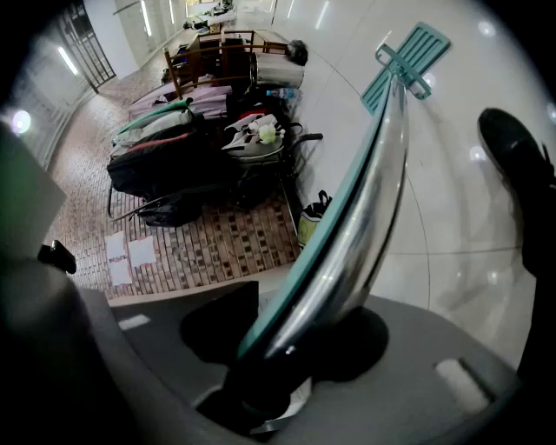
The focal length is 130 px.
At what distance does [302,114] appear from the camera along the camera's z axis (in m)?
0.698

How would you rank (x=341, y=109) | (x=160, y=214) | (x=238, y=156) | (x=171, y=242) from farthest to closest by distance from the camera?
(x=171, y=242) → (x=238, y=156) → (x=160, y=214) → (x=341, y=109)

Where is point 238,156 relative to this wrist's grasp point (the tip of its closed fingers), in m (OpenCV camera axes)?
(-0.236, -0.426, 0.607)

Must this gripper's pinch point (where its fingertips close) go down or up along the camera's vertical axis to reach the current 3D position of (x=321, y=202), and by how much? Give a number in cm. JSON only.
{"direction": "up", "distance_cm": 15.2}

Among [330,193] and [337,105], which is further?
[330,193]

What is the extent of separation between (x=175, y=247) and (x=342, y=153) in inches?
47.55

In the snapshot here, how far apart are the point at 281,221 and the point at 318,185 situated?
15.57 inches

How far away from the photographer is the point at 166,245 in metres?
0.805

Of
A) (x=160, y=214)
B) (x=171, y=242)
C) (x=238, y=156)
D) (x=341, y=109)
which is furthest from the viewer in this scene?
(x=171, y=242)

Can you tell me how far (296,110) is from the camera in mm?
747

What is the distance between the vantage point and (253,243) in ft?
3.080

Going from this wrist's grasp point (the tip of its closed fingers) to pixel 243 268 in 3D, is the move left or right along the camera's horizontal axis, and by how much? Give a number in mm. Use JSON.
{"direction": "left", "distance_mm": 251}

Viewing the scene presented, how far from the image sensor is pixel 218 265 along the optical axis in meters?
0.864

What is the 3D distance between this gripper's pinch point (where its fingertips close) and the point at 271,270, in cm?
84.9

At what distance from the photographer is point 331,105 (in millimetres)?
471

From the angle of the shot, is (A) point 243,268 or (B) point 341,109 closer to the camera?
(B) point 341,109

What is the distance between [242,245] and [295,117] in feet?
3.251

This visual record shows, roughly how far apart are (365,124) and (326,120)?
0.796 ft

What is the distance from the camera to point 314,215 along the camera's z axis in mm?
739

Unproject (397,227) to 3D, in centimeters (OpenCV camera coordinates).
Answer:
(39.5, 2.5, 35.2)

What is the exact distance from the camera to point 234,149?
61.5 centimetres

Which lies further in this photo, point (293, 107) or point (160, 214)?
point (293, 107)

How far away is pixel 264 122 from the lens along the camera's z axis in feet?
2.106

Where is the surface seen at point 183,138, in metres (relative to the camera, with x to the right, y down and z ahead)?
(-0.465, -0.395, 0.492)

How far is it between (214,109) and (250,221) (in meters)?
1.031

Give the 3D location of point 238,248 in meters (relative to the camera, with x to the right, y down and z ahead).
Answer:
(-0.297, 0.204, 0.913)

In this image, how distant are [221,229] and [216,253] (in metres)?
0.174
